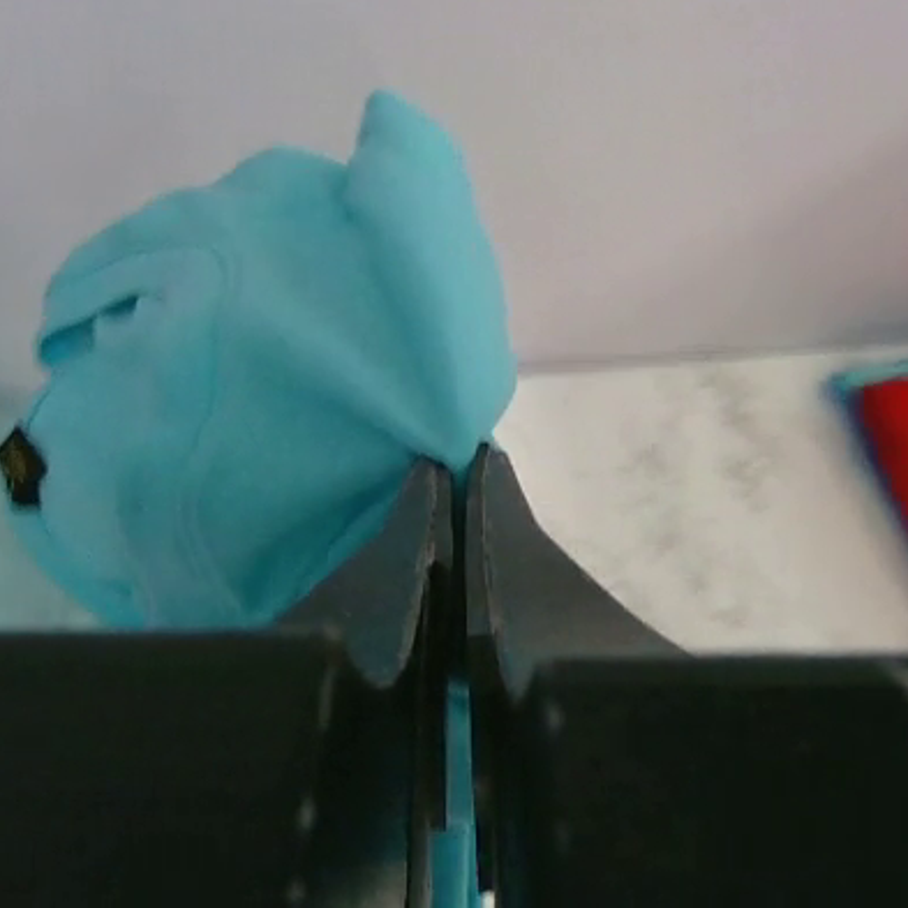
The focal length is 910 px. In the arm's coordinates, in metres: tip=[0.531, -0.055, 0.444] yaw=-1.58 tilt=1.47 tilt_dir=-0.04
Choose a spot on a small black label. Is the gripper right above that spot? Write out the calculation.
Small black label: pixel (24, 458)
Spot straight below the gripper: (460, 470)
Offset right in the image ~ -0.073 m
Offset up in the image ~ 0.009 m
Image right, in the arm's axes = (cos(yaw), sin(yaw)) = (cos(-1.58), sin(-1.58)) = (-0.009, -1.000)
Image up, in the arm's axes = (-sin(yaw), cos(yaw)) = (1.000, -0.009)
Move = offset right * image right + offset up * image up = -0.073 * (-0.009, -1.000) + 0.009 * (1.000, -0.009) = (0.010, 0.073) m
Target = tip + move = (0.531, -0.055) + (0.010, 0.073) = (0.541, 0.018) m
Length of the move = sqrt(0.010**2 + 0.073**2) = 0.074 m
Lined up (within 0.02 m)? 0.074 >= 0.02, so no
